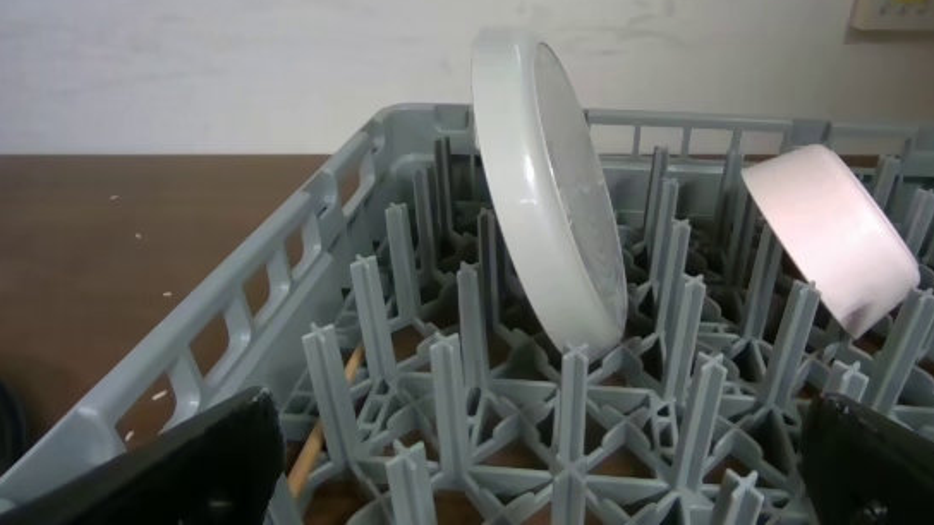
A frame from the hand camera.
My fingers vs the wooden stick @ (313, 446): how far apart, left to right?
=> Left: 0.109 metres.
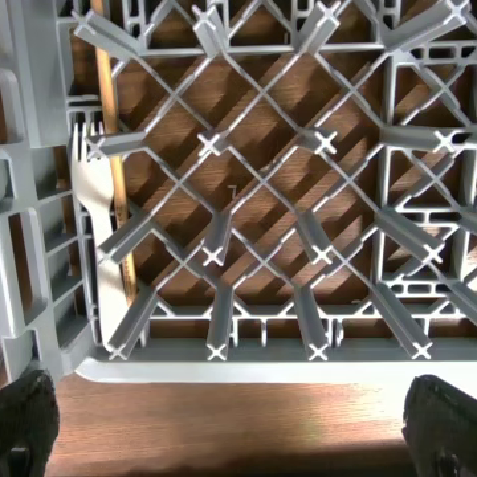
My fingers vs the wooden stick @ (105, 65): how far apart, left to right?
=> Left: 0.077 metres.
